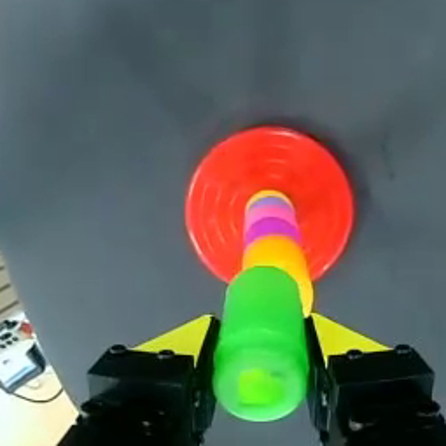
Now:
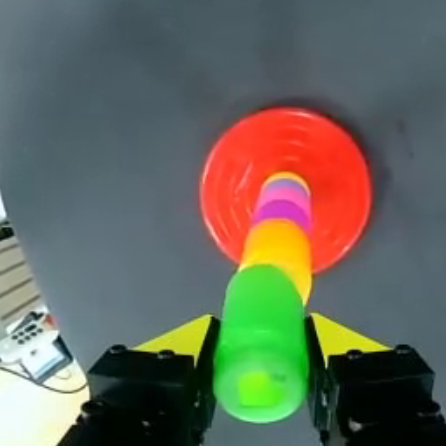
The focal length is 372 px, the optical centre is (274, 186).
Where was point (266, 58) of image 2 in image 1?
[255, 76]
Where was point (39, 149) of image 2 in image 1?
[23, 155]
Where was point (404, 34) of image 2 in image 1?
[390, 57]
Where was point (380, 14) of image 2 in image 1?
[367, 38]
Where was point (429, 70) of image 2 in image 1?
[412, 94]
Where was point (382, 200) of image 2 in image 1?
[362, 218]
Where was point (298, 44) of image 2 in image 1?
[286, 64]
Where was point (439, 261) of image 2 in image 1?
[417, 278]
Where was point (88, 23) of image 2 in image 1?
[79, 31]
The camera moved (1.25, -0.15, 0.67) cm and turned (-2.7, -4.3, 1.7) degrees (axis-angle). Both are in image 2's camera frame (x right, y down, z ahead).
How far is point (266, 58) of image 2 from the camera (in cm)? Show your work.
Same point in image 1: (255, 76)
Lens distortion: too large to triangulate
Depth ≈ 36.4 cm
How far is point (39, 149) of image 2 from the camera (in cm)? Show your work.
Same point in image 1: (23, 155)
Lens distortion: too large to triangulate
Depth ≈ 39.2 cm
